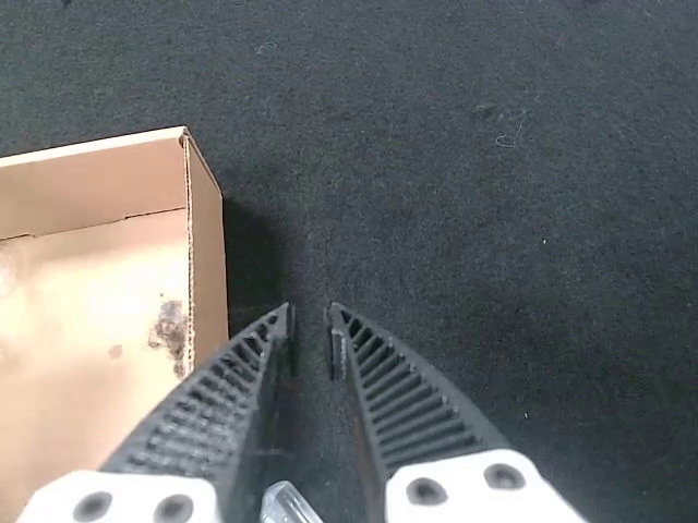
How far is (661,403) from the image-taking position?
0.19 m

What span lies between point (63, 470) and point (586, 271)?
0.24 meters

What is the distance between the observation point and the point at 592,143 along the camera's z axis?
0.804ft

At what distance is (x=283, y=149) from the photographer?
0.27m

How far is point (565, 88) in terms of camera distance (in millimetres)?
263

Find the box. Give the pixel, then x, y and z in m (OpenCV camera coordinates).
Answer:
(98, 283), at (-0.119, 0.013, 0.243)

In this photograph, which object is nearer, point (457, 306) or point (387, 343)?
point (387, 343)

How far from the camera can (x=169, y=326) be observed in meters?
0.23

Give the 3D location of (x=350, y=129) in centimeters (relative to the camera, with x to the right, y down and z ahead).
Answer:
(0.4, -6.9, 26.7)

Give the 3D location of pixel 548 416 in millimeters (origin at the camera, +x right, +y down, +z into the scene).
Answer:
(79, 61, 191)

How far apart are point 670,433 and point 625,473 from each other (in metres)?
0.02

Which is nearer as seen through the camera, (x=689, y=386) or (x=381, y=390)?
(x=381, y=390)

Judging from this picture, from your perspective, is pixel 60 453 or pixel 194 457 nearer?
pixel 194 457

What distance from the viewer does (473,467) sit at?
0.262 ft

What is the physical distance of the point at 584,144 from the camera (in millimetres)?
245

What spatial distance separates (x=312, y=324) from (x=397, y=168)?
0.299 ft

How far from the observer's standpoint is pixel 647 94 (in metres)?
0.26

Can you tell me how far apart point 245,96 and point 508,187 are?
0.513 ft
